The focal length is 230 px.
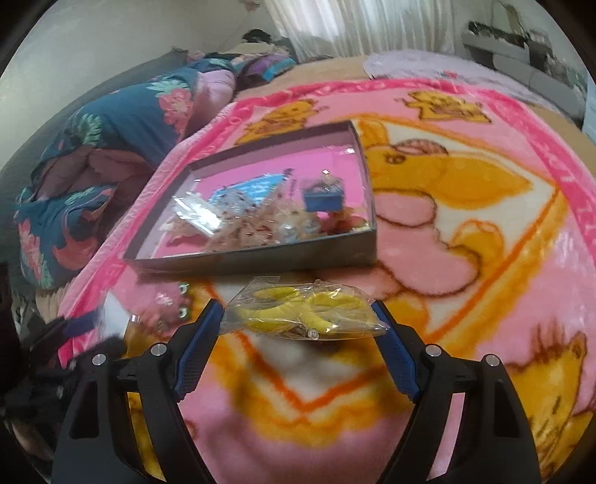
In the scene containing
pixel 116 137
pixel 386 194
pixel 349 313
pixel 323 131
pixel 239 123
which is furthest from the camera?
pixel 239 123

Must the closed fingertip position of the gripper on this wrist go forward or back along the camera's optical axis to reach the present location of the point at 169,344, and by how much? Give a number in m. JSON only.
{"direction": "back", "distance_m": 0.055}

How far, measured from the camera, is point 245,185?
314 mm

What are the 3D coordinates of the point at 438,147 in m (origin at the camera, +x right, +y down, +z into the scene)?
(0.204, -0.139, 0.258)

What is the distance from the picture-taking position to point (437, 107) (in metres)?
0.34

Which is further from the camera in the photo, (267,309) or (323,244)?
(323,244)

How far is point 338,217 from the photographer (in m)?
0.21

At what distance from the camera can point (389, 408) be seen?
106 millimetres

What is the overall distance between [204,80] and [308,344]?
0.80 metres

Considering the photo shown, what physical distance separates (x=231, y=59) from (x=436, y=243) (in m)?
2.16

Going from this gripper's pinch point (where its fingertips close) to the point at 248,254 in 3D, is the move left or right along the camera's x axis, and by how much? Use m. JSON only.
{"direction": "left", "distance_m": 0.039}

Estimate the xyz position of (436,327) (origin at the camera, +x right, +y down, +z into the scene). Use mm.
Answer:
(101, 59, 134)

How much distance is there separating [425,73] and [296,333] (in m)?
0.82

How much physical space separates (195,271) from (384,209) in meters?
0.20

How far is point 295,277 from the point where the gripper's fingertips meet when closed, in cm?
6.6

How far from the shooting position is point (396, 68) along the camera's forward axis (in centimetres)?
58.4

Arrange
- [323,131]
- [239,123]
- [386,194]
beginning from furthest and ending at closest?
1. [239,123]
2. [323,131]
3. [386,194]

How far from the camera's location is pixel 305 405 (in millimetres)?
122

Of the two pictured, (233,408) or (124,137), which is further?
(124,137)

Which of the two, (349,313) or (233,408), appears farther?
(233,408)

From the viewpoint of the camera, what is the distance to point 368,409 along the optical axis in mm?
110

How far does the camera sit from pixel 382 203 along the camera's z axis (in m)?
0.23

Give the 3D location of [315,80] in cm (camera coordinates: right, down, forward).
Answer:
(7.9, -67.0, 75.4)

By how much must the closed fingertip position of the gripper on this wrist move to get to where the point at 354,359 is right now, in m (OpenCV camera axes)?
(0.038, 0.041, 0.007)

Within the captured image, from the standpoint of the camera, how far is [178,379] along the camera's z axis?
61mm

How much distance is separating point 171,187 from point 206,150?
0.622 feet

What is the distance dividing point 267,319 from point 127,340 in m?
0.12
